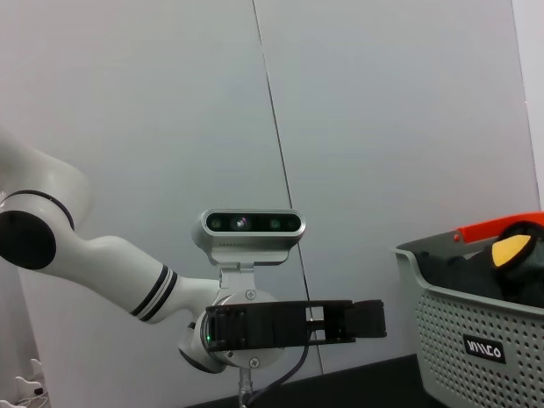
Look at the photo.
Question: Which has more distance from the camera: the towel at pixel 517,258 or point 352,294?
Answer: Point 352,294.

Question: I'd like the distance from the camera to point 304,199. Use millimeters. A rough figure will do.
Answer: Around 832 mm.

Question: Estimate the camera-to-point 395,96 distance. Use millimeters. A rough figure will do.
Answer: Around 844 mm.

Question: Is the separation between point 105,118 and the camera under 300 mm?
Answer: No.

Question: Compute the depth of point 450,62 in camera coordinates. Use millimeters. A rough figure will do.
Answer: Around 855 mm.

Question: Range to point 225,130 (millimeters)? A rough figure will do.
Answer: Around 809 mm.

